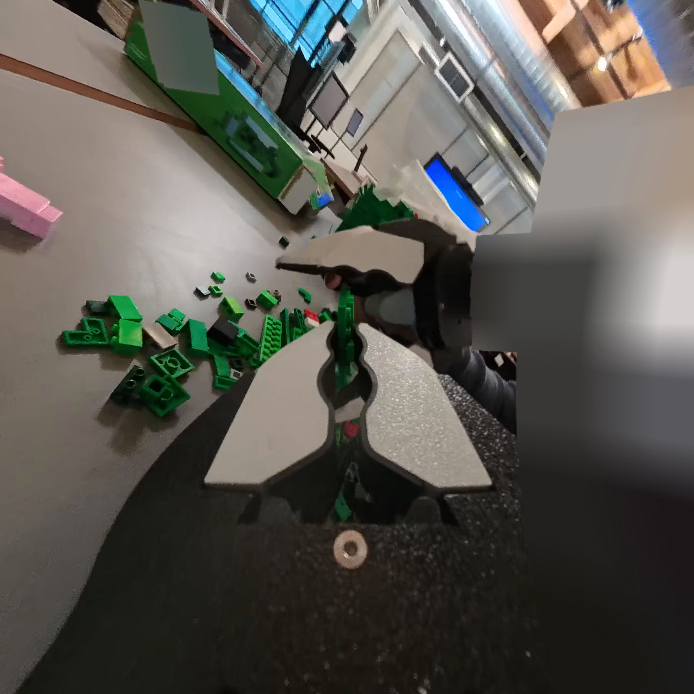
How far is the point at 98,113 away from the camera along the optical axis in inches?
10.40

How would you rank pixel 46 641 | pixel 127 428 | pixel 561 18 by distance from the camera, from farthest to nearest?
pixel 561 18, pixel 127 428, pixel 46 641

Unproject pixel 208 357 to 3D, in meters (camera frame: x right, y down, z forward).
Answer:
(-0.087, 0.007, 0.182)

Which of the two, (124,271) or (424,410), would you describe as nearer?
(424,410)

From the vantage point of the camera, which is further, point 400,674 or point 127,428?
point 127,428

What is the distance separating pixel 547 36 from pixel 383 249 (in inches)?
211.16

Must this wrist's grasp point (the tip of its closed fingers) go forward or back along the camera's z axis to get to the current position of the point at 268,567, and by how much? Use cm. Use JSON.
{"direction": "back", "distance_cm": 9.7}

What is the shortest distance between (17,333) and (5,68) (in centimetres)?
24.8

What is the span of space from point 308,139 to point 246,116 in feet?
6.109

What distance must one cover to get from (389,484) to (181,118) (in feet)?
1.788

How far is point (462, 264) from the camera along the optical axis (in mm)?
198

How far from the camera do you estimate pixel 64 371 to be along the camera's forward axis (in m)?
0.123

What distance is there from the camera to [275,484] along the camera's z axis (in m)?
0.064

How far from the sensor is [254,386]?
9.0 cm

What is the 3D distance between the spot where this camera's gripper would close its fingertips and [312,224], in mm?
484

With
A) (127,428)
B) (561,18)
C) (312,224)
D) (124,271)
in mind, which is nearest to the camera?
(127,428)

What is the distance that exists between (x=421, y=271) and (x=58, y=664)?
18.8 centimetres

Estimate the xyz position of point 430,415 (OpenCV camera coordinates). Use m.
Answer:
(0.023, 0.019, 0.080)

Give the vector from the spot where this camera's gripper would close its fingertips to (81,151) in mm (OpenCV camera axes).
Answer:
(-197, -135, 72)

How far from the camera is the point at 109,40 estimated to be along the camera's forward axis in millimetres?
394

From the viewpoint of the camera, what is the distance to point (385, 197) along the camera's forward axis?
47.4cm

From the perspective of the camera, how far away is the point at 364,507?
190 millimetres

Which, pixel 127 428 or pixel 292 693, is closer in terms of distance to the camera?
pixel 292 693

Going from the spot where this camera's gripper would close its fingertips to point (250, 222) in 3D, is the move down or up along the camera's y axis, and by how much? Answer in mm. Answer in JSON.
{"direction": "up", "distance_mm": 145}

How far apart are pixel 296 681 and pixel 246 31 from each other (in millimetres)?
5804

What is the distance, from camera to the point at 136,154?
268mm

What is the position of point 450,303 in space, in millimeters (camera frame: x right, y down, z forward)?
(70, -30, 197)
